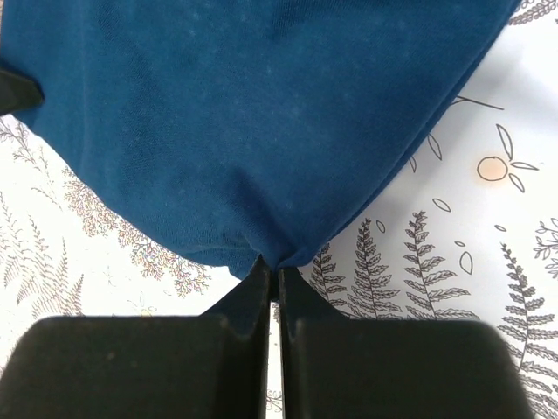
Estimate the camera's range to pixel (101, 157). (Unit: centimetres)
16.7 centimetres
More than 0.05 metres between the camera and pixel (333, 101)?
Yes
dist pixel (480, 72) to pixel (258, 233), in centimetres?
9.6 centimetres
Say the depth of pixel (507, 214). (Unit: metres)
0.111 metres
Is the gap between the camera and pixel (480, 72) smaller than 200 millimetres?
Yes
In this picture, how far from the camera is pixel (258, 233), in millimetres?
144 millimetres
